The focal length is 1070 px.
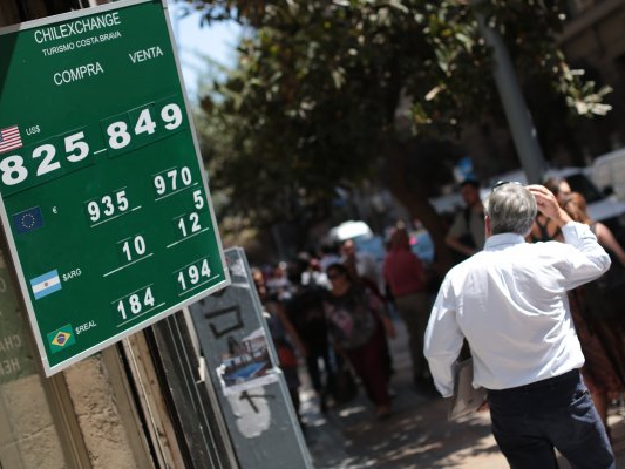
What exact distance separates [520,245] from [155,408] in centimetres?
180

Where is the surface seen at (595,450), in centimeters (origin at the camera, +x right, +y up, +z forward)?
(118, -90, 446)

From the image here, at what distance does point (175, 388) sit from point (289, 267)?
39.3ft

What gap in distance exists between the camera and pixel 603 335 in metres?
7.09

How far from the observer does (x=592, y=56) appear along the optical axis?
108 ft

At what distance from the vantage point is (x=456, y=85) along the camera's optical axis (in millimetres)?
9907

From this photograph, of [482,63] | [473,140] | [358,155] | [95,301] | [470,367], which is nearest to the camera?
[95,301]

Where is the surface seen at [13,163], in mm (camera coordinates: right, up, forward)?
(-1067, 253, 3789)

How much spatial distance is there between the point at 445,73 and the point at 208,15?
2694mm

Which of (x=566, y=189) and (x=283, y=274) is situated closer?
(x=566, y=189)

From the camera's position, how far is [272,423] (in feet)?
20.6

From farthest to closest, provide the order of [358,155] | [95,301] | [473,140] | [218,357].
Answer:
[473,140]
[358,155]
[218,357]
[95,301]

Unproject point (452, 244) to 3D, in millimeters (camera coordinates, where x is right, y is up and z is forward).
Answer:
(1419, -101, 10853)

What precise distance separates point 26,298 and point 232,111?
8.42 m

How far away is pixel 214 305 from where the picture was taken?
21.2 ft

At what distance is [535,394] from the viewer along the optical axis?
175 inches

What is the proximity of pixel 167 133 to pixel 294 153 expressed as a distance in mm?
8243

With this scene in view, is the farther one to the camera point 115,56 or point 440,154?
point 440,154

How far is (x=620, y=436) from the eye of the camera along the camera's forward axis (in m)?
7.64

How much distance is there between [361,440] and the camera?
1080cm

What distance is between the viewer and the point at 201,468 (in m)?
4.90

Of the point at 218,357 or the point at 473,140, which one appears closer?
the point at 218,357

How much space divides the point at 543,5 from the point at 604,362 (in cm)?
445
